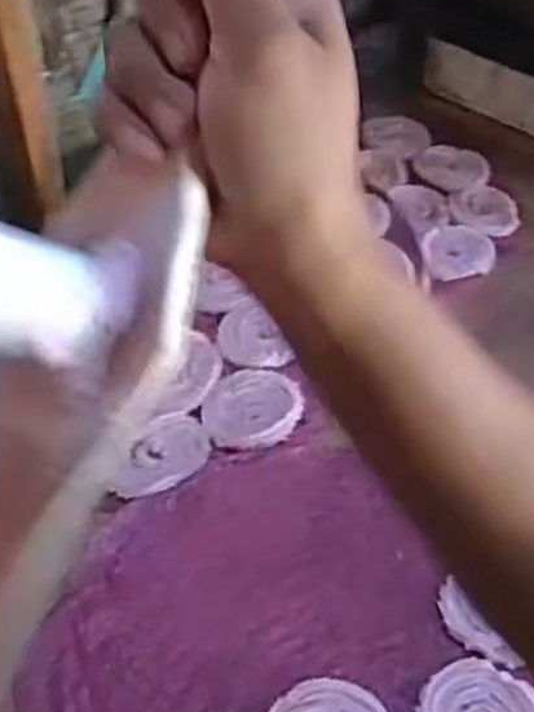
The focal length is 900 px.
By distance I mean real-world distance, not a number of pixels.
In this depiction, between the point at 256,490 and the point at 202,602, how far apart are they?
0.315ft

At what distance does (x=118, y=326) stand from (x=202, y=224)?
0.039 metres

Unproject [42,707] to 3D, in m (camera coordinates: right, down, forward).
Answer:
(-0.134, 0.213, 0.591)

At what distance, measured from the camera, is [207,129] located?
0.857 feet

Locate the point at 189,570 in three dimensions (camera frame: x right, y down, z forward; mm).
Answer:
(-52, 150, 660)

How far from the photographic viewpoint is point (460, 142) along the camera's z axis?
1043mm

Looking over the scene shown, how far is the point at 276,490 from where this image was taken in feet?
2.306

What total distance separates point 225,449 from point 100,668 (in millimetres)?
189

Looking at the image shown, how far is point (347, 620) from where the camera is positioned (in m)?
0.626

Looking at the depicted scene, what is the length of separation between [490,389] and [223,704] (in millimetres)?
358

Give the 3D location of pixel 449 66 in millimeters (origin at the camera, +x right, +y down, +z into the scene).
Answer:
(211, -334, 997)

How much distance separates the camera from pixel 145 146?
0.890ft

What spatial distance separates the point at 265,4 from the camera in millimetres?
254

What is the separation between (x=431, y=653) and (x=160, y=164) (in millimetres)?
445

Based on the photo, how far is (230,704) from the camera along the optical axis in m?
0.590

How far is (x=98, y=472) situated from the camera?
0.874 feet

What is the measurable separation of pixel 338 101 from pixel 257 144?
0.031 metres

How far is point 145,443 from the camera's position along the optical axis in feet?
2.407
